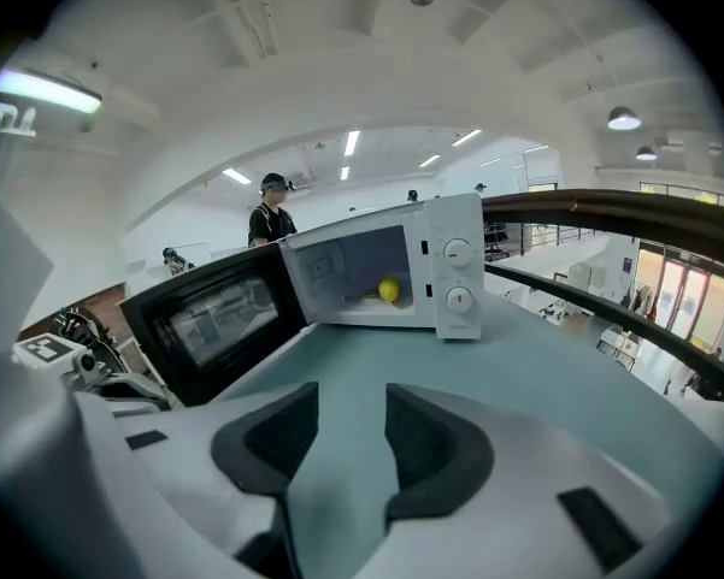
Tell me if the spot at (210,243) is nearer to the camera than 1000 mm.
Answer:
No.
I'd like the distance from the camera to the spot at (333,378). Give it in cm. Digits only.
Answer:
29.2
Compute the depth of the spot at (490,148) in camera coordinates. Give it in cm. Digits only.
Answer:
341.7
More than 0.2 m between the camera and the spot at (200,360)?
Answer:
Yes.
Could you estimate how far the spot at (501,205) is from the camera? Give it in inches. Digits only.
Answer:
16.9
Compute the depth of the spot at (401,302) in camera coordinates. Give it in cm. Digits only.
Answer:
41.1
